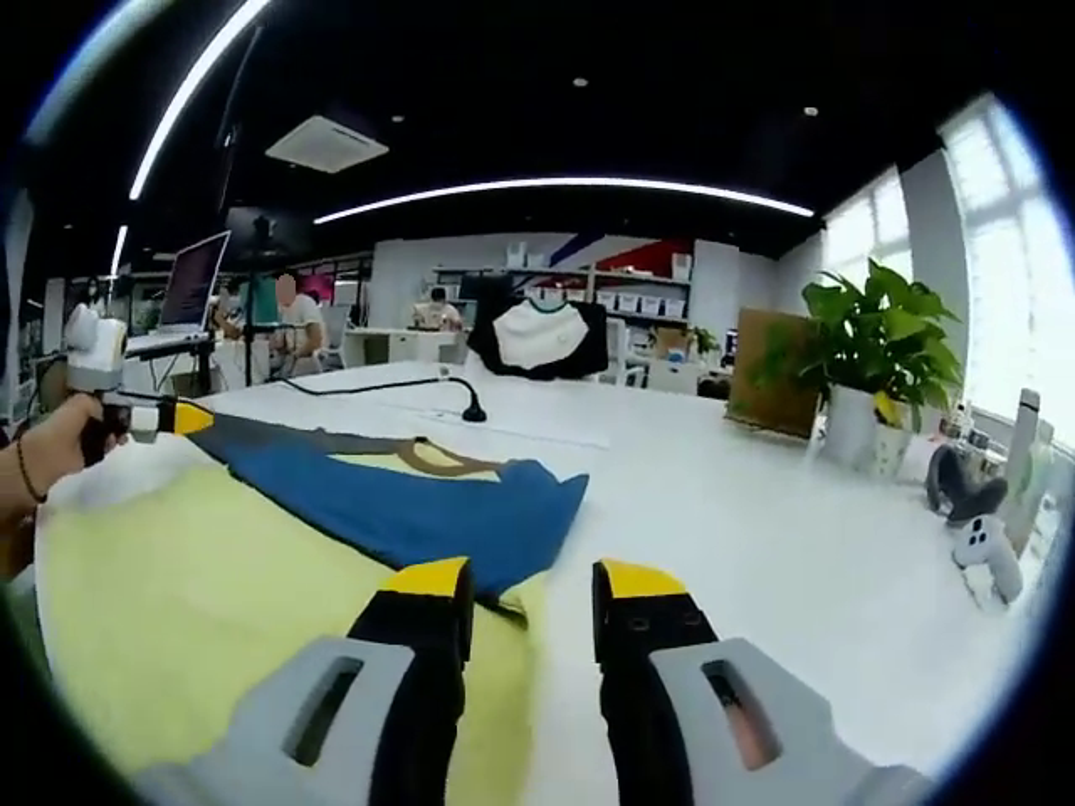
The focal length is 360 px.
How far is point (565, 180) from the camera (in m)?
3.318
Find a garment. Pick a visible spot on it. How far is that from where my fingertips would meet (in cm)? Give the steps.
Where the fingertips would meet: at (562, 546), depth ≈ 12.8 cm
Garment: at (521, 340), depth ≈ 116.4 cm
Forward = object depth - fingertip depth = 116.4 - 12.8 = 103.6 cm
Right of the fingertips ≈ -5.0 cm
Down from the fingertips ≈ -26.0 cm
Distance = sqrt(forward^2 + right^2 + down^2) = sqrt(103.6^2 + (-5.0)^2 + (-26.0)^2) = 106.9 cm
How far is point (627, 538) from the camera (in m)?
0.250
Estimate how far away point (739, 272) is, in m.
4.327
